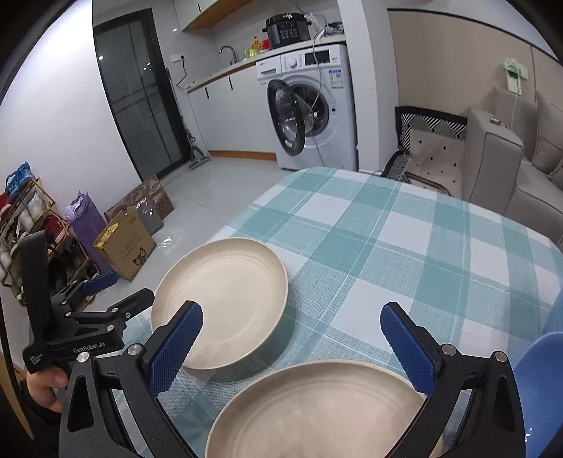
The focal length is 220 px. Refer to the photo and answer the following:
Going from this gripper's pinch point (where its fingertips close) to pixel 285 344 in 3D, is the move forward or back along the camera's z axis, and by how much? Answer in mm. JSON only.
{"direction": "forward", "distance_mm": 87}

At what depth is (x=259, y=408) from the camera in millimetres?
156

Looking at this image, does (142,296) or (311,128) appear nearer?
(142,296)

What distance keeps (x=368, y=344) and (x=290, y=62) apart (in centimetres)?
133.7

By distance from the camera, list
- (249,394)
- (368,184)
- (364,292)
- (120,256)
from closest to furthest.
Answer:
1. (249,394)
2. (364,292)
3. (368,184)
4. (120,256)

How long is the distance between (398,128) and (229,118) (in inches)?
56.23

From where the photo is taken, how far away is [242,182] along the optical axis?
1.579 metres

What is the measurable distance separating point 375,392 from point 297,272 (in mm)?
181

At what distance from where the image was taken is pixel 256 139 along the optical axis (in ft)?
5.508

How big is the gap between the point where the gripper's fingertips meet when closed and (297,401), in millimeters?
114

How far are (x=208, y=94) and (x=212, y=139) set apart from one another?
1.815 feet

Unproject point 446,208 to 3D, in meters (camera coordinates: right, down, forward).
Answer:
(0.283, -0.064, 0.317)

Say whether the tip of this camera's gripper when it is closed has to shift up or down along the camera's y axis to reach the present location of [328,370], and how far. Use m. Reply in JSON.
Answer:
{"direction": "down", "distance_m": 0.077}

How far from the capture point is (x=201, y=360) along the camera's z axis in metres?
0.210

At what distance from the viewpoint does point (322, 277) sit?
272 mm

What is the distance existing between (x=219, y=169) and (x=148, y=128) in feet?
3.143

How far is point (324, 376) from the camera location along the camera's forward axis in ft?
0.550

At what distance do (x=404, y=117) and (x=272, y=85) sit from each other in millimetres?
931

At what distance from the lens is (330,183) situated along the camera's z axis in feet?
1.424

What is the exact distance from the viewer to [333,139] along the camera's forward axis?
114.4 cm

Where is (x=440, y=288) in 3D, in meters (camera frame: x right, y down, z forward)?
(0.187, 0.056, 0.220)

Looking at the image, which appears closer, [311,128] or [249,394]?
[249,394]

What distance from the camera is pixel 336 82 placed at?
87.1cm

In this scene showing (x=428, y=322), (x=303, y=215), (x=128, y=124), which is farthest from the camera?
(x=128, y=124)

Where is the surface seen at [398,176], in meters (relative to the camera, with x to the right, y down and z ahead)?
(0.687, -0.430, 1.214)

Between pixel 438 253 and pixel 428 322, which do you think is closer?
pixel 428 322

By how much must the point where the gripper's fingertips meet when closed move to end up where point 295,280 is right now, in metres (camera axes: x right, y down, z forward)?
(0.004, 0.012, 0.147)
